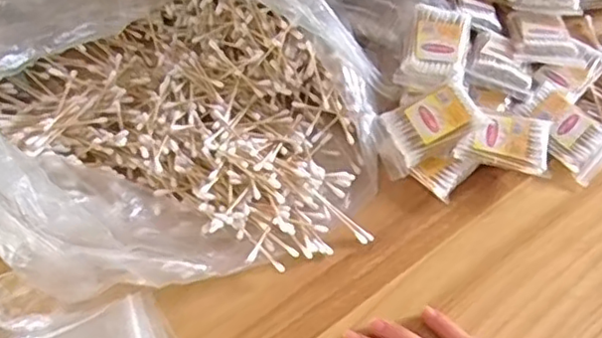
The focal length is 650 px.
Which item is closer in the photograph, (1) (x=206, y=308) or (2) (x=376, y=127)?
(1) (x=206, y=308)

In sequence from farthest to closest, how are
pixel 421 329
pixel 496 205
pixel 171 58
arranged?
pixel 171 58
pixel 496 205
pixel 421 329

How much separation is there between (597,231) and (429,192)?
0.461 feet

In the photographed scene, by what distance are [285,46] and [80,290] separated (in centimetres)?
28.3

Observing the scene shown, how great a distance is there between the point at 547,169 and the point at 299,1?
26.0cm

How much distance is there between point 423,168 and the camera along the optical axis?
55.8 cm

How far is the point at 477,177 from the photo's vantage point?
0.57 m

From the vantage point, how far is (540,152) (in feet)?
1.79

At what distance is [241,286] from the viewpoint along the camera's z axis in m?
0.52

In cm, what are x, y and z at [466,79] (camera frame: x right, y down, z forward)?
(15.4, -8.3, 59.9)

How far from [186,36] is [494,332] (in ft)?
1.29

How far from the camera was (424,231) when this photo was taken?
1.775 ft

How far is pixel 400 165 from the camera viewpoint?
555 mm

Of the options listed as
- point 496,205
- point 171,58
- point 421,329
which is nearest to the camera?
point 421,329

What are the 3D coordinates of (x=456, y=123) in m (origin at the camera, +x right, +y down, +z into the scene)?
(0.132, -0.038, 0.547)

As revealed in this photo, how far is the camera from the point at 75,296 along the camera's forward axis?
486 mm

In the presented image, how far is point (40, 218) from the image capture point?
465 mm

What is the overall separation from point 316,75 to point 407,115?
3.68 inches

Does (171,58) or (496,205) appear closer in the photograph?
(496,205)

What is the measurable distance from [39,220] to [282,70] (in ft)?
0.84

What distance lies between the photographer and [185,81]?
0.60 m

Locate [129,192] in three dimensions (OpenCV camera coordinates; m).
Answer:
(-0.139, 0.019, 0.522)

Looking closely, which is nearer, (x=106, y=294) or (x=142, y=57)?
(x=106, y=294)
